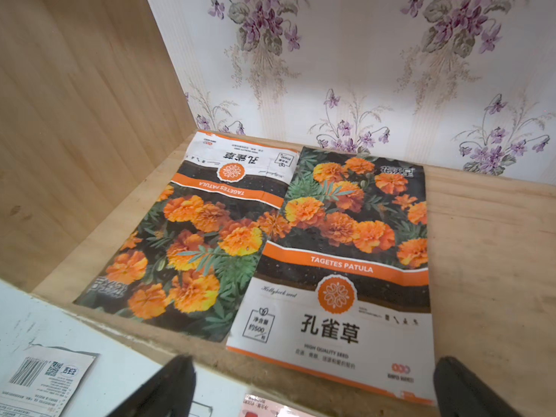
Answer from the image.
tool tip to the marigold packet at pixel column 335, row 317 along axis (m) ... 0.048
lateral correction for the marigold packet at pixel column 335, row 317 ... right
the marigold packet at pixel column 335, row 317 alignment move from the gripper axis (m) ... 0.014 to the right / 0.024 down
